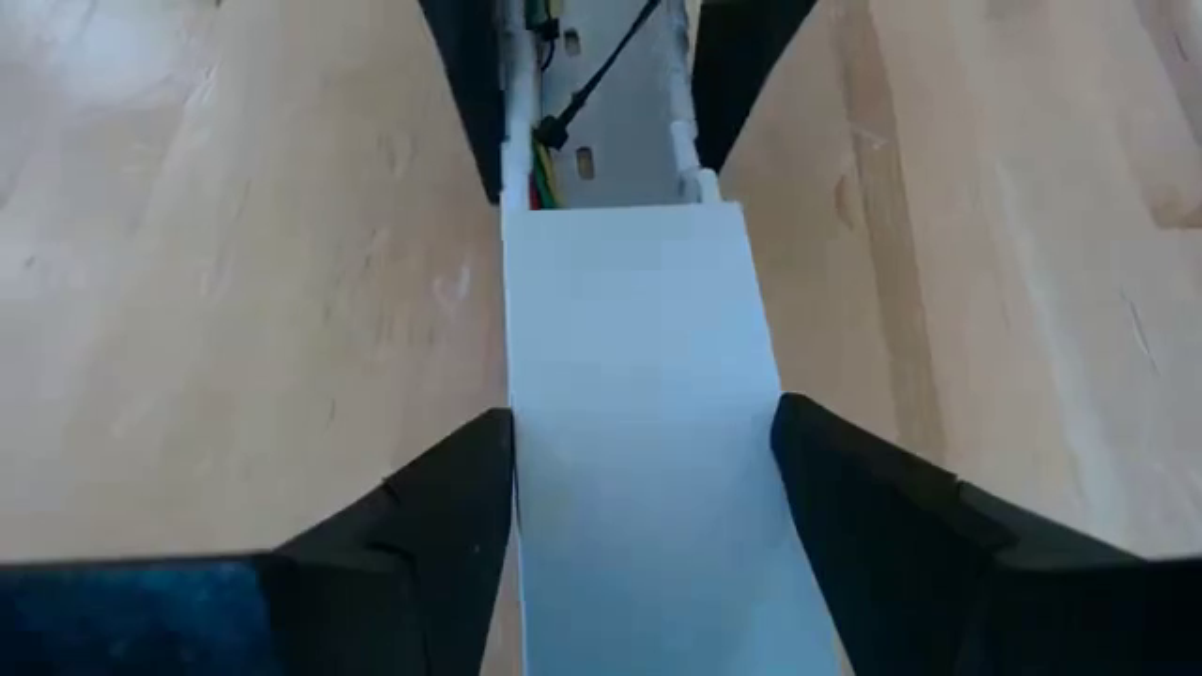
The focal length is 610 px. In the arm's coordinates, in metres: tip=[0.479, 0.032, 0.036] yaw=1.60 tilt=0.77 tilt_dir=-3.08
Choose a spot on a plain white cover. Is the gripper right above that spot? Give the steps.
Plain white cover: pixel (639, 395)
Spot straight below the gripper: (657, 443)
Offset right in the picture ≈ -0.003 m
Offset up in the picture ≈ 0.006 m
Picture right, in the arm's axes = (cos(yaw), sin(yaw)) = (cos(1.60), sin(1.60)) = (-0.029, 1.000)
Picture up, in the arm's axes = (-sin(yaw), cos(yaw)) = (-1.000, -0.029)
Move = offset right × picture right + offset up × picture up = -0.003 × (-0.029, 1.000) + 0.006 × (-1.000, -0.029) = (-0.006, -0.003) m
Target = tip + move = (0.479, 0.032) + (-0.006, -0.003) = (0.473, 0.029) m
Distance to move = √((-0.006)² + (-0.003)²) = 0.007 m
Lined up (within 0.02 m)? 0.007 < 0.02, so yes
